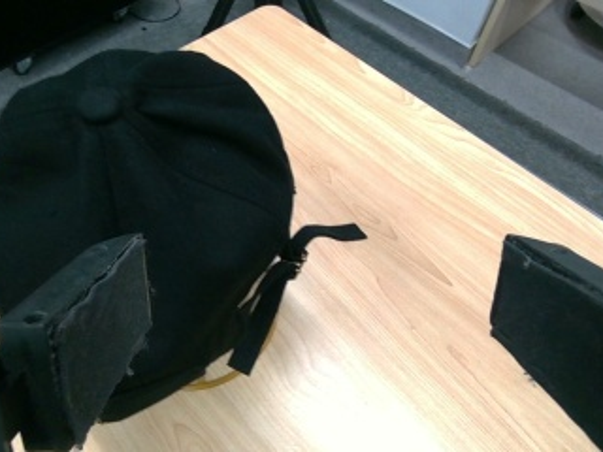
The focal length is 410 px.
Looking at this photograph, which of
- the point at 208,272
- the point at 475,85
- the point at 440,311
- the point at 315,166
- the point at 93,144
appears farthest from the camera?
the point at 475,85

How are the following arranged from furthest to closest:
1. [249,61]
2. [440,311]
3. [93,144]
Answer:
[249,61], [440,311], [93,144]

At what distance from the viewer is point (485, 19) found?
1.385 m

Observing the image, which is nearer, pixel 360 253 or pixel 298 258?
pixel 298 258

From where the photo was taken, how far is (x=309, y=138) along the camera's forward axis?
513mm

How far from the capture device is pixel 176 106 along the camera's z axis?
18.0cm

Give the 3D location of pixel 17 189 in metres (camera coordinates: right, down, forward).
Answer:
(-0.134, -0.017, 0.187)

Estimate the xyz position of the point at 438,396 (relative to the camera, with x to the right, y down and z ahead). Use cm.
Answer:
(12.0, 15.1, 36.6)

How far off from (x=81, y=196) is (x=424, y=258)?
0.351 meters

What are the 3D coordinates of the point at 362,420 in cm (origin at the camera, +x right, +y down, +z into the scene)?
(5.2, 16.7, 35.3)

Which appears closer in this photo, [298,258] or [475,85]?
[298,258]

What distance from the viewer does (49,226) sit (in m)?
0.177

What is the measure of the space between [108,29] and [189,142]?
1.698m

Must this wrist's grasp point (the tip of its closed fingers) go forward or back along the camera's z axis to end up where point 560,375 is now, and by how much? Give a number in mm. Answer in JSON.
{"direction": "back", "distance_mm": 35}

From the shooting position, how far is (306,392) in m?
0.361

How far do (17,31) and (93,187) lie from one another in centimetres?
155.4

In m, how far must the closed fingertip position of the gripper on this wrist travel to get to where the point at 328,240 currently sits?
0.329

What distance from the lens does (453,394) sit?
0.367m

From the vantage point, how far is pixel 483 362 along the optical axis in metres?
0.383

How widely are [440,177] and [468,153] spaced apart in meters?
0.057

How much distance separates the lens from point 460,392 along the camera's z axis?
368 mm

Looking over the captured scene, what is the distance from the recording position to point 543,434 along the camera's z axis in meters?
0.355

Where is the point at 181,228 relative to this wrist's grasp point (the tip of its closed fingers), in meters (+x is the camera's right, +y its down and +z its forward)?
(-0.056, -0.005, 0.063)

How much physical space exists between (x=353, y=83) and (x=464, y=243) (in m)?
0.269

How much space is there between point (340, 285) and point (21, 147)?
0.994 feet

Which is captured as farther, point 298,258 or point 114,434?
point 114,434

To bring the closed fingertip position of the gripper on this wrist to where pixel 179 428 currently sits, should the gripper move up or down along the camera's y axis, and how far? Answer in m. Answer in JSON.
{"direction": "down", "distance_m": 0.165}
